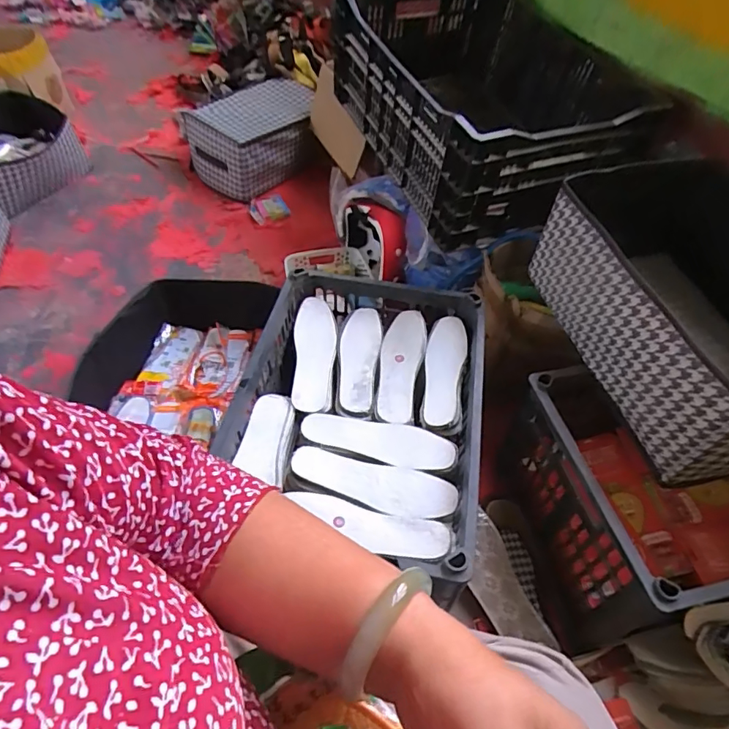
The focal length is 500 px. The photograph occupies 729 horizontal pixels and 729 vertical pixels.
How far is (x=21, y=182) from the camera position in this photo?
1.56 m

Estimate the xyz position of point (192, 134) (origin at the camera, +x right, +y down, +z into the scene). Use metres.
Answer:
(-0.564, -0.757, 1.647)

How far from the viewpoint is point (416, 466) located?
2.328 ft

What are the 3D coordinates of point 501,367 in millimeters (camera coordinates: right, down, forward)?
(258, 6, 952)

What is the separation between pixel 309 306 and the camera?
0.91 meters

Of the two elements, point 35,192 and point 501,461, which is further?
point 35,192

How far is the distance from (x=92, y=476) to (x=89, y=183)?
178.8 centimetres

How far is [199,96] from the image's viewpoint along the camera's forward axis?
7.070ft

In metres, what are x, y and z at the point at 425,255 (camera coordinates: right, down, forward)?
(0.128, -0.228, 1.056)

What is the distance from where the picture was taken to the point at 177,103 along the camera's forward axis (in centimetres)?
220.2

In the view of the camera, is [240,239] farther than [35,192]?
No

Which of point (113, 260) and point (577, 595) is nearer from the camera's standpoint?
point (577, 595)

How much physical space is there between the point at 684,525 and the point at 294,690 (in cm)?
75.0

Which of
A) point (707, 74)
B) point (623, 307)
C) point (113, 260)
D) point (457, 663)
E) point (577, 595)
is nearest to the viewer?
point (457, 663)

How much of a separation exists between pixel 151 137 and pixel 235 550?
6.817ft

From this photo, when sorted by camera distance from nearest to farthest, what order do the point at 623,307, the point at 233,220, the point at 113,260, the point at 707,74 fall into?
the point at 623,307, the point at 707,74, the point at 113,260, the point at 233,220

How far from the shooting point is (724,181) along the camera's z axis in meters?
0.79

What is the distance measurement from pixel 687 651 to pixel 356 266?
97.1 cm

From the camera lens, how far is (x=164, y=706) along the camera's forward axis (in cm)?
19.8

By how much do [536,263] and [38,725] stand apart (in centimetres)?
82.6

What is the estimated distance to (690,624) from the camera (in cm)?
65.6

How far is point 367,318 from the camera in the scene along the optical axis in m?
0.91

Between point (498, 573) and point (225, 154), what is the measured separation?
1.39 meters
